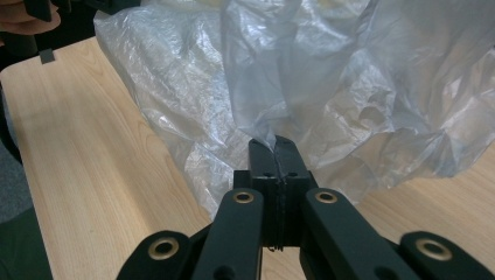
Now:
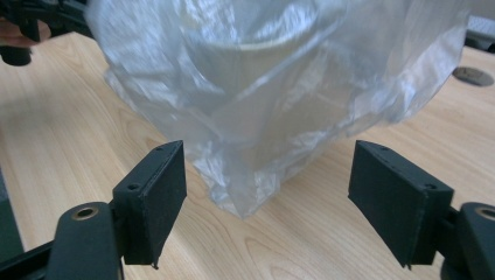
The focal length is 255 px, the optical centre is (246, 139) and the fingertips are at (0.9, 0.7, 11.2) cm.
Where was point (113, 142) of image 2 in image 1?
[133, 158]
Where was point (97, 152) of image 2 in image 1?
[118, 169]
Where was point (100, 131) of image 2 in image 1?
[120, 145]
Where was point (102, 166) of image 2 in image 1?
[123, 187]
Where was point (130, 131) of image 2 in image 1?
[149, 146]
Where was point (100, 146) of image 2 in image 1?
[121, 162]
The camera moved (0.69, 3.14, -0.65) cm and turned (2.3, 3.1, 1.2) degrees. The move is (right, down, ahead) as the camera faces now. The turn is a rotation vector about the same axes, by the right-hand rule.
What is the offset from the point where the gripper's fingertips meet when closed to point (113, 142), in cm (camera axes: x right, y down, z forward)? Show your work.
Same point in image 1: (133, 158)
Lens distortion: small
Without the rotation = (133, 158) rotated by (-2.3, -3.1, -1.2) degrees = (116, 172)
Parallax in y = 172 - 142 = 30 px
Pixels from centre = 172 - 139 = 33 px
Depth = (focal length * move down - pixels from centre * move ahead) / parallax = (255 * 3.14 - 33 * (-0.65)) / 30 = (800.7 - (-21.45)) / 30 = 822.15 / 30 = 27.4 cm
Right of the camera = (x - centre x) * depth / focal length = (113 - 246) * 27.4 / 255 = -14.3 cm
Down from the camera = (y - centre y) * depth / focal length = (142 - 139) * 27.4 / 255 = 0.3 cm
From the fingertips = (right, down, depth) - fingertips = (-14.3, 0.3, 27.4) - (0.9, 0.7, 11.2) = (-15.2, -0.4, 16.2) cm
Between the fingers? no
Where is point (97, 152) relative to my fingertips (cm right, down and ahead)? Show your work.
Same point in image 1: (118, 169)
Lens distortion: small
Without the rotation = (118, 169) rotated by (-2.3, -3.1, -1.2) degrees = (100, 183)
Parallax in y = 183 - 152 = 31 px
Pixels from centre = 183 - 139 = 44 px
Depth = (focal length * move down - pixels from centre * move ahead) / parallax = (255 * 3.14 - 44 * (-0.65)) / 31 = (800.7 - (-28.6)) / 31 = 829.3 / 31 = 26.8 cm
Right of the camera ~ -15.9 cm
Down from the camera ~ 1.3 cm
From the fingertips = (right, down, depth) - fingertips = (-15.9, 1.3, 26.8) - (0.9, 0.7, 11.2) = (-16.8, 0.6, 15.6) cm
Between the fingers? no
